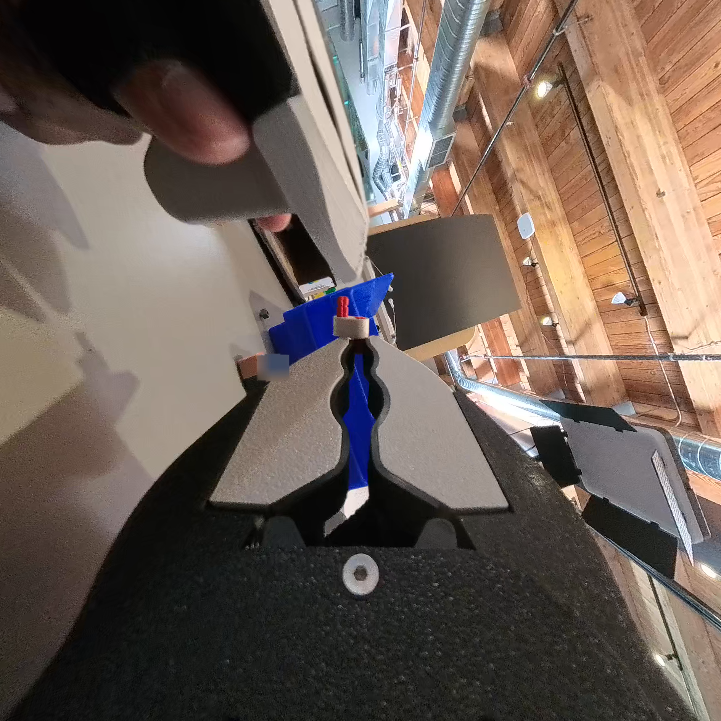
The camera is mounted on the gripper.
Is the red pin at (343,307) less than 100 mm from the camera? no
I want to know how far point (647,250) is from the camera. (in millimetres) Close to 2257 mm.
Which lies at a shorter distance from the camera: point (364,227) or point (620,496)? Point (364,227) is closer to the camera.
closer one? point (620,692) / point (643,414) Point (620,692) is closer to the camera.
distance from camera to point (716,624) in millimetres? I'd say 2668 mm.
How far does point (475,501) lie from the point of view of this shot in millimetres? Roughly 65 mm.
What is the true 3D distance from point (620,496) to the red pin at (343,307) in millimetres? It's about 861 mm.
